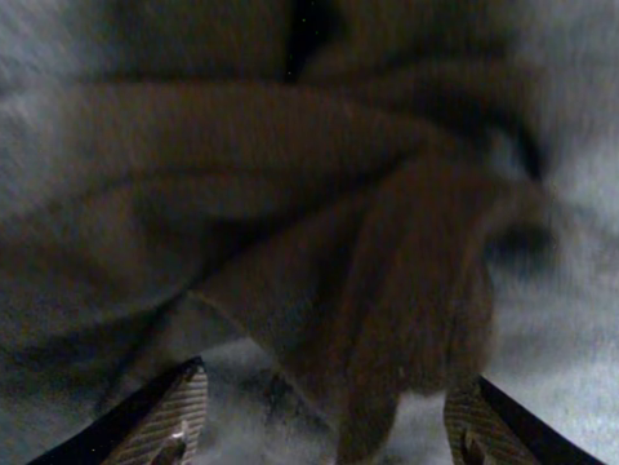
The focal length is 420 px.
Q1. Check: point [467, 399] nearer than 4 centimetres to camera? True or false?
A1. false

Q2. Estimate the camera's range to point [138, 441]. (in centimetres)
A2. 6.6 centimetres

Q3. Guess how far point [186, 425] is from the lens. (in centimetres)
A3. 8.6 centimetres

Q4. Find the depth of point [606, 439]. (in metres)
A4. 0.112 metres

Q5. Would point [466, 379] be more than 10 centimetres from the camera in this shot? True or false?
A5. false

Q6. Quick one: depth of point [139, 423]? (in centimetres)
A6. 6.6 centimetres

